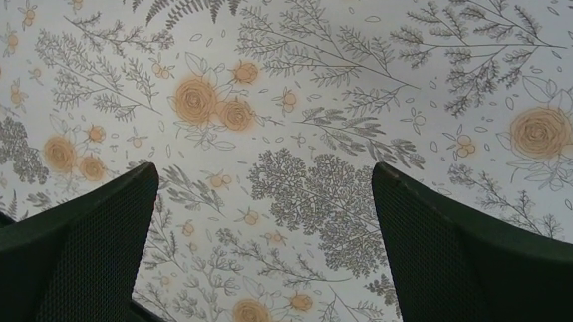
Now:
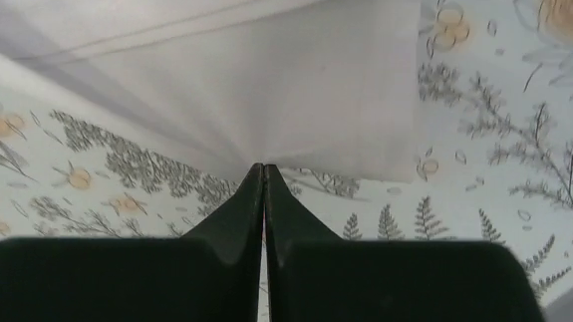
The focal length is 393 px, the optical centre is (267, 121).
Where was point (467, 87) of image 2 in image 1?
[478, 178]
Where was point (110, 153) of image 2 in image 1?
[274, 202]
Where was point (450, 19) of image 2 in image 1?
[464, 141]
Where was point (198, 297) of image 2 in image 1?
on the gripper
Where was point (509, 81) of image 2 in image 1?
[501, 176]
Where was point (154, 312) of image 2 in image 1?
on the gripper
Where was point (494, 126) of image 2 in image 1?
[497, 202]
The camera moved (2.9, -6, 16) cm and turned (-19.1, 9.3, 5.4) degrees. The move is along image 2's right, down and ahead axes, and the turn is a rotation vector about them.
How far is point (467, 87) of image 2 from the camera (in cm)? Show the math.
Same point in image 1: (478, 178)
Lens distortion: small
Corrected for the turn = (478, 178) rotated by (19.1, -9.3, -5.4) degrees = (402, 30)
Disparity in x = 402 - 467 = -65 px
Pixels from centre = 402 - 267 = 135 px
Depth = (focal length * move right - pixels from centre * move ahead) / disparity = (393 * 2.9 - 135 * 16) / (-65) = (1139.7 - 2160) / (-65) = -1020.3 / (-65) = 15.7 cm
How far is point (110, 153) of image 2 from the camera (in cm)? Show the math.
Same point in image 1: (274, 202)
Lens distortion: small
Corrected for the turn = (274, 202) rotated by (19.1, -9.3, -5.4) degrees = (211, 72)
Disparity in x = 211 - 110 = 101 px
Pixels from centre = 211 - 267 = -56 px
Depth = (focal length * move right - pixels from centre * move ahead) / disparity = (393 * 2.9 - (-56) * 16) / 101 = (1139.7 - (-896)) / 101 = 2035.7 / 101 = 20.2 cm
